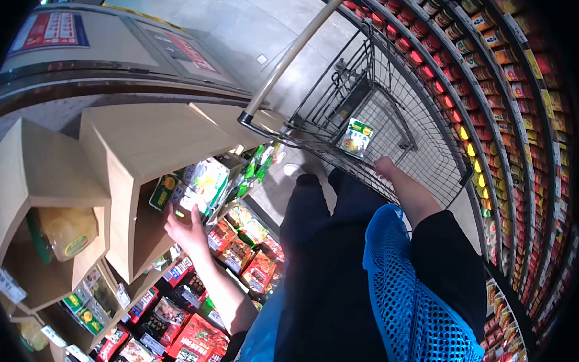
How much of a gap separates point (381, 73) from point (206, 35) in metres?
1.412

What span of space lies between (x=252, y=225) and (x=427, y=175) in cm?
118.5

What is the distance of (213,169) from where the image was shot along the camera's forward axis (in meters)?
0.412

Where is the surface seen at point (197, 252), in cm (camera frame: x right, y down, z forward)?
(-19.5, 15.3, 37.1)

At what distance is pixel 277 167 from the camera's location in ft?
4.666

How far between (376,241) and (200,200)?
0.397 meters

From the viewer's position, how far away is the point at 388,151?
0.840 metres

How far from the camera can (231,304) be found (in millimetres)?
363

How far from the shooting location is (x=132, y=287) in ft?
1.408

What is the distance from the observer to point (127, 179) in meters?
0.170

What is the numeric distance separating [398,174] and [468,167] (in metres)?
0.393

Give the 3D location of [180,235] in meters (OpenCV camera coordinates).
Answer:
(-0.236, 0.117, 0.374)

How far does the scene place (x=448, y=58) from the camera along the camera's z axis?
0.541m

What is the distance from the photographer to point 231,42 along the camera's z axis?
1.178 m

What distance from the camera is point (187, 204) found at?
1.441ft

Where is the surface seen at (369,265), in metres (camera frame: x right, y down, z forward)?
(0.120, 0.124, 0.258)

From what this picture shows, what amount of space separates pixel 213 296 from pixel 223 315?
0.177ft
